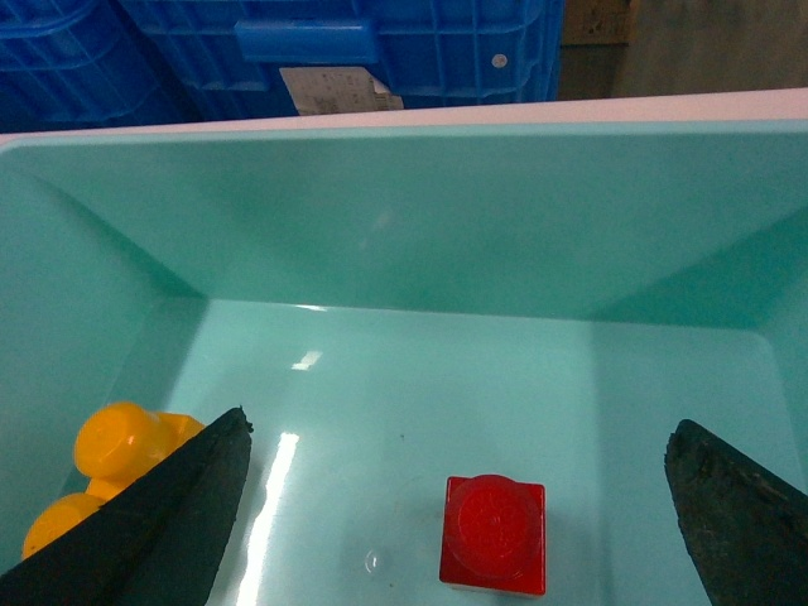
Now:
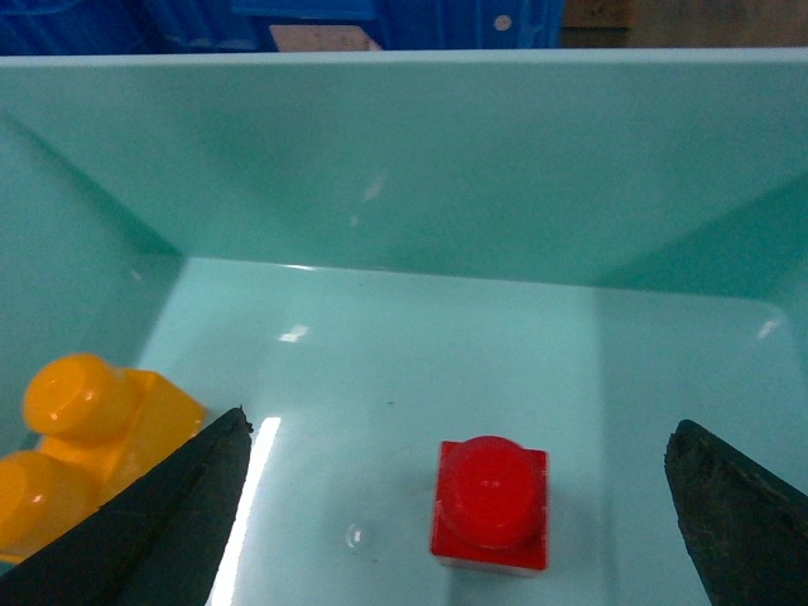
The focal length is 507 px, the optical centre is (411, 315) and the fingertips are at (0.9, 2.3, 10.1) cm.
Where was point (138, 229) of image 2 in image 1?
[163, 275]
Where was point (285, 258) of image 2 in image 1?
[299, 298]
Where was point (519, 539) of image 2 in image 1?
[518, 569]
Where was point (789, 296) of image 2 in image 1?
[775, 326]
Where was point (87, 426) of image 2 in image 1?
[131, 468]
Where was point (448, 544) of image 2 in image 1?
[456, 573]
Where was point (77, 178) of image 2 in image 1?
[109, 233]
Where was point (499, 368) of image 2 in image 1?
[502, 401]
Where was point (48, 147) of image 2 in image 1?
[82, 207]
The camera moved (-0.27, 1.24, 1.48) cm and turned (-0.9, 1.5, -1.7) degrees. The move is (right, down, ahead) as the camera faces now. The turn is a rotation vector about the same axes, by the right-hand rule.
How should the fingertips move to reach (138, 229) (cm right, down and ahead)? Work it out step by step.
Same point in image 1: (163, 275)
Lens distortion: small
Without the rotation = (163, 275) rotated by (0.9, -1.5, 1.7) degrees = (147, 259)
Parallax in y = 259 - 229 = 30 px
Pixels from centre = 259 - 315 = -56 px
Depth = (focal length * move down - pixels from centre * move ahead) / parallax = (507 * 1.24 - (-56) * 1.48) / 30 = (628.68 - (-82.88)) / 30 = 711.56 / 30 = 23.7 cm
Right of the camera = (x - centre x) * depth / focal length = (138 - 411) * 23.7 / 507 = -12.8 cm
Down from the camera = (y - centre y) * depth / focal length = (229 - 315) * 23.7 / 507 = -4.0 cm
Offset = (right, down, depth) - fingertips = (-12.8, -4.0, 23.7) - (0.9, 2.3, 10.1) = (-13.7, -6.3, 13.6) cm
Between the fingers? no
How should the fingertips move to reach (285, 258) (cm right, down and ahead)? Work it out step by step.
Same point in image 1: (299, 298)
Lens distortion: small
Without the rotation = (299, 298) rotated by (0.9, -1.5, 1.7) degrees = (286, 286)
Parallax in y = 286 - 258 = 28 px
Pixels from centre = 286 - 315 = -29 px
Depth = (focal length * move down - pixels from centre * move ahead) / parallax = (507 * 1.24 - (-29) * 1.48) / 28 = (628.68 - (-42.92)) / 28 = 671.6 / 28 = 24.0 cm
Right of the camera = (x - centre x) * depth / focal length = (285 - 411) * 24.0 / 507 = -6.0 cm
Down from the camera = (y - centre y) * depth / focal length = (258 - 315) * 24.0 / 507 = -2.7 cm
Offset = (right, down, depth) - fingertips = (-6.0, -2.7, 24.0) - (0.9, 2.3, 10.1) = (-6.9, -5.0, 13.9) cm
Between the fingers? no
